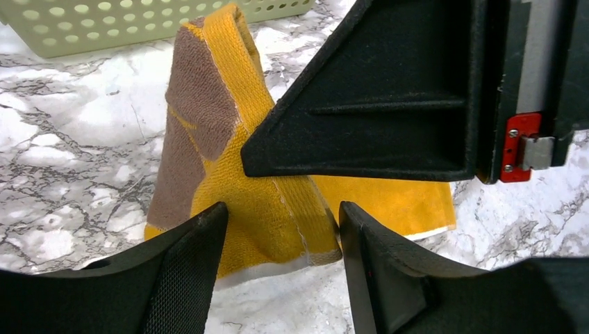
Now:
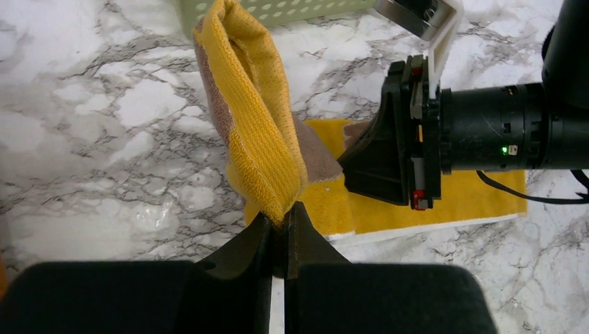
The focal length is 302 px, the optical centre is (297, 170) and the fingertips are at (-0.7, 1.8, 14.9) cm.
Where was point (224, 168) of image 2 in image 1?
[88, 205]
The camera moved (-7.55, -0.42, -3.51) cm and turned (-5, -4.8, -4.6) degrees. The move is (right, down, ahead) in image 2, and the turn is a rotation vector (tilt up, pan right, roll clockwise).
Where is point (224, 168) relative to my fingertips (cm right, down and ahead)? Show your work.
Match in image 1: (88, 205)
Lens distortion: small
Without the rotation = (88, 205) rotated by (5, 4.8, 4.6) degrees = (123, 162)
Parallax in x = 123 - 224 = -101 px
Pixels from centre = 123 - 297 = -174 px
Depth = (focal length * move right - pixels from centre * move ahead) / parallax = (302 * (-7.55) - (-174) * (-3.51)) / (-101) = (-2280.1 - 610.74) / (-101) = -2890.84 / (-101) = 28.6 cm
Right of the camera = (x - centre x) * depth / focal length = (224 - 297) * 28.6 / 302 = -6.9 cm
Down from the camera = (y - centre y) * depth / focal length = (168 - 170) * 28.6 / 302 = -0.2 cm
Offset = (right, down, depth) - fingertips = (-6.9, -0.2, 28.6) - (-0.7, 1.8, 14.9) = (-6.2, -2.0, 13.7) cm
If I closed now, would that point be between the fingertips? no
